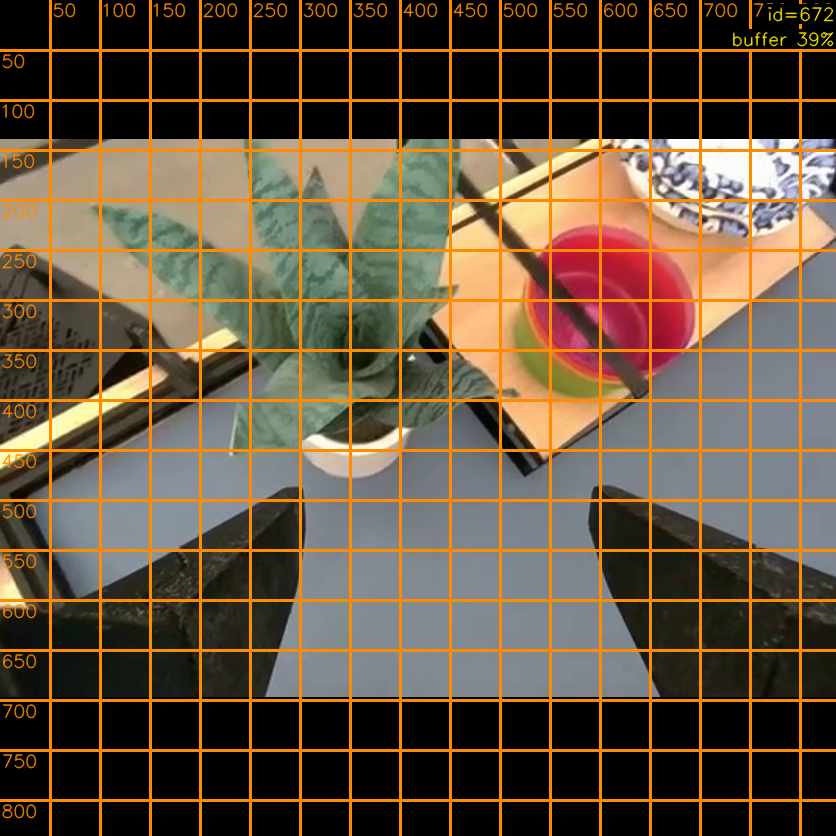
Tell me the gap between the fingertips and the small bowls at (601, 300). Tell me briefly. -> Estimated at 0.34 metres.
